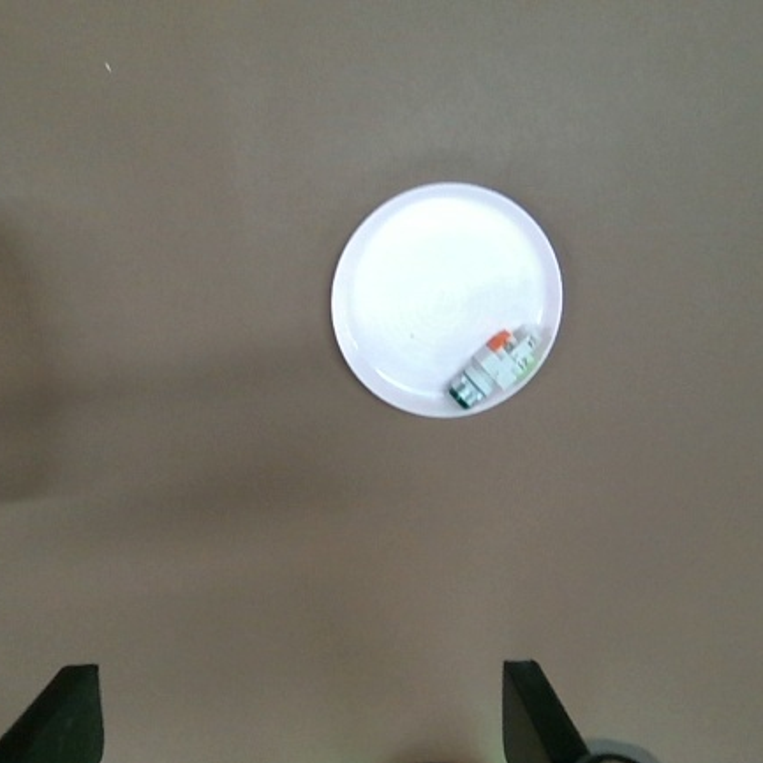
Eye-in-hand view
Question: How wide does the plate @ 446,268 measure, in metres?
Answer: 0.189 m

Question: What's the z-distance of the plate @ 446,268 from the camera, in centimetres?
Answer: 56.1 cm

